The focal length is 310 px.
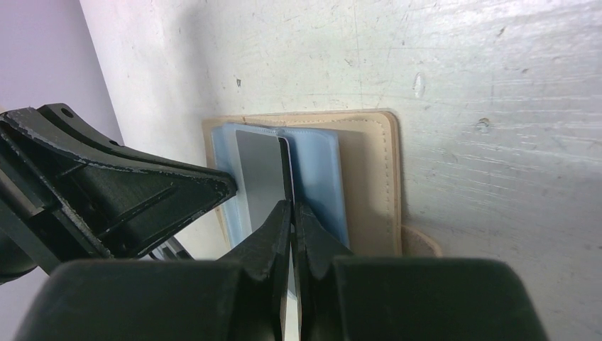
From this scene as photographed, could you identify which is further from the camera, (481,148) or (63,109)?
(63,109)

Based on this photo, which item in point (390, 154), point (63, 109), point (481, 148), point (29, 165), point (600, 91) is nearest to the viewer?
point (600, 91)

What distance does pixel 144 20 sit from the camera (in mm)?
281

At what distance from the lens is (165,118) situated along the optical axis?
0.323m

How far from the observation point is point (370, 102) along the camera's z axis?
0.351 ft

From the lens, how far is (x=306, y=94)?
0.132 metres

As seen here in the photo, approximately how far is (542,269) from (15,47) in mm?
754

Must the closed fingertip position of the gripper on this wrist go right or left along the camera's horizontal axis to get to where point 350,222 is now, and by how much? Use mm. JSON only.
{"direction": "right", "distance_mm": 25}

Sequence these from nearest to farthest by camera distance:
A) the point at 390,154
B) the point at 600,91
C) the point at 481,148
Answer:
the point at 600,91
the point at 481,148
the point at 390,154

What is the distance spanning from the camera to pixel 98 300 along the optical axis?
0.031 m

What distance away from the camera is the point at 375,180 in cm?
11.4

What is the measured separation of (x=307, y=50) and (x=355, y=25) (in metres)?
0.027

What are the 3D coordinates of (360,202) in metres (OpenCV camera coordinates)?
(0.025, 0.013, 0.124)

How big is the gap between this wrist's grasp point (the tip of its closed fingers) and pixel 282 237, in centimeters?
5.2

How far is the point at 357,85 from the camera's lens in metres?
0.109

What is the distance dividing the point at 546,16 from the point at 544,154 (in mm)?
30

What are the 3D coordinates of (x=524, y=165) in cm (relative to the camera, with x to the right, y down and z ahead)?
(5.6, -0.1, 7.5)

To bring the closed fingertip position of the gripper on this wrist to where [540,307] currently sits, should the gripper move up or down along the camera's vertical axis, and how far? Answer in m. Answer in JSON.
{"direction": "down", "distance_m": 0.019}

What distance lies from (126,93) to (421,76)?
0.468 metres

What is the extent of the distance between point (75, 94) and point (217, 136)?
0.546m

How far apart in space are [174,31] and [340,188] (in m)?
0.187

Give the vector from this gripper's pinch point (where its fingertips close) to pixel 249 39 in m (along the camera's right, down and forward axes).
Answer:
(-0.022, -0.084, 0.005)

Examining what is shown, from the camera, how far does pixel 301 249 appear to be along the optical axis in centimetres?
9.1

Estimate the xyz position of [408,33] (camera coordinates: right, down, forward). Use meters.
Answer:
(0.032, -0.040, 0.089)

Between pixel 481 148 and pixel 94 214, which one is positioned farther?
pixel 94 214

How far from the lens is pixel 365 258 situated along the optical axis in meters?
0.034

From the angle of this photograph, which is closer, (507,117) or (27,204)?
(507,117)
